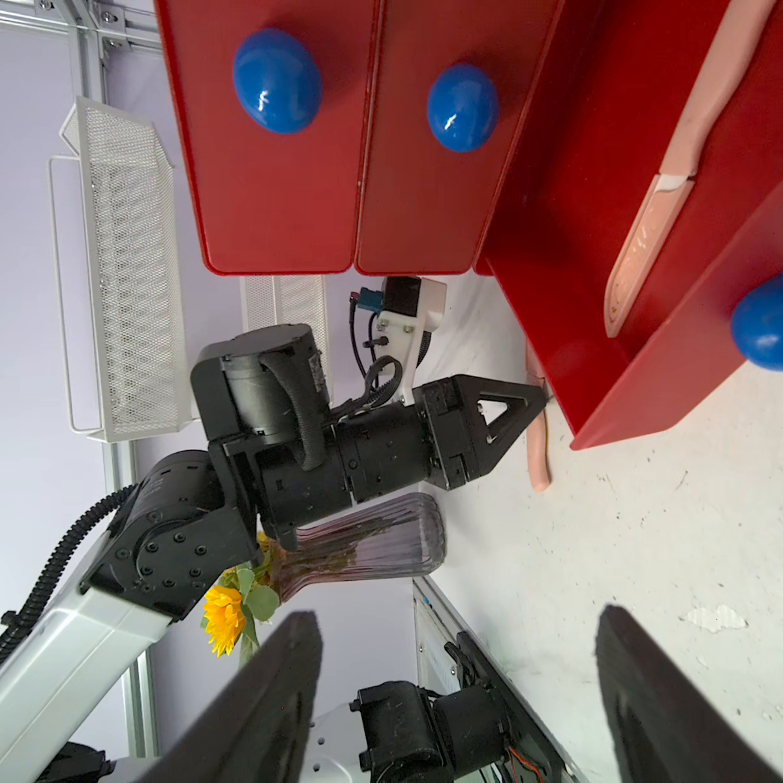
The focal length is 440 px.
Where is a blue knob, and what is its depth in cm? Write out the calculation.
Location: (273, 66)
Endpoints: (247, 112), (307, 52)
Size in pixels = √((307 - 247)² + (112 - 52)²) = 85 px
True size ≈ 2.9 cm
Depth = focal length · true size / size in pixels = 440 · 2.9 / 85 = 15.0 cm
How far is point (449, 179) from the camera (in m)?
0.224
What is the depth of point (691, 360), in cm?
17.9
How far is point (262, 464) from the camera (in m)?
0.282
